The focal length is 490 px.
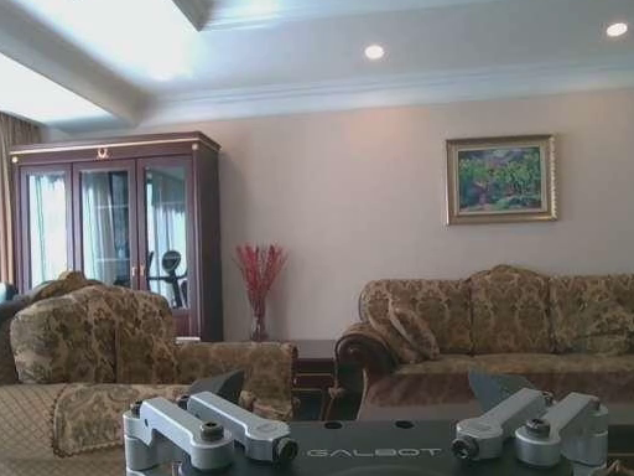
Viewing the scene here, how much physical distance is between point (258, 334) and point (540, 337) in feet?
6.39

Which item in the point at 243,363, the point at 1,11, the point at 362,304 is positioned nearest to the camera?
the point at 243,363

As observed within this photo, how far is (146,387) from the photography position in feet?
5.00

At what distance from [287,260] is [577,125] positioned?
7.649 feet

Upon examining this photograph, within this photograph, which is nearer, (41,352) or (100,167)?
(41,352)

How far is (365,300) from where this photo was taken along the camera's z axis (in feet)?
11.00

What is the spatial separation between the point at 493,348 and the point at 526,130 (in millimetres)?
1603

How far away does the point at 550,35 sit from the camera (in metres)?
3.12

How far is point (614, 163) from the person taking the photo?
3419mm

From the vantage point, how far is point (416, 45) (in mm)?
3217

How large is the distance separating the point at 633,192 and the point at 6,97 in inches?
171.86

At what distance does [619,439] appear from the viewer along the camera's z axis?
146.1 cm

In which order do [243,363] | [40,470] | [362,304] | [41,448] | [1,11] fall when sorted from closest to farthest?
[41,448]
[40,470]
[243,363]
[1,11]
[362,304]

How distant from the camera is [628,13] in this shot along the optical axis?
2864 millimetres

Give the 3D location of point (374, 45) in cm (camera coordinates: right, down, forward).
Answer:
(37.4, -124.4, 322.5)

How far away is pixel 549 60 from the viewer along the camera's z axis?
3.47 metres

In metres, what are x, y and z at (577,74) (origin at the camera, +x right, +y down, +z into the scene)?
(1.867, -1.165, 3.492)

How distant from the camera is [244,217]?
3843mm

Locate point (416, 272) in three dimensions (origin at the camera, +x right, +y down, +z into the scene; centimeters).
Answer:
(73.8, 25.6, 359.3)

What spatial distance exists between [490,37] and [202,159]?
2.10 meters

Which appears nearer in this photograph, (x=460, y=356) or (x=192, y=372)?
(x=192, y=372)

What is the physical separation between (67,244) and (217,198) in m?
1.14

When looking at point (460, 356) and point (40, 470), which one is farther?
point (460, 356)
